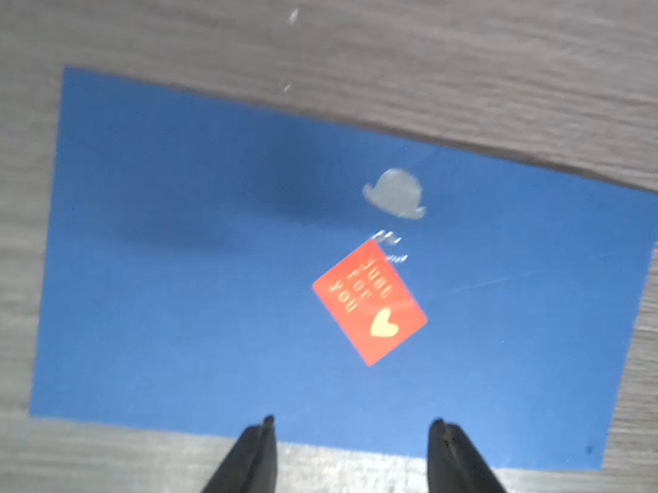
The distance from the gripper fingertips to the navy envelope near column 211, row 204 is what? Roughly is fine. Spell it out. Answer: Eighty-three millimetres
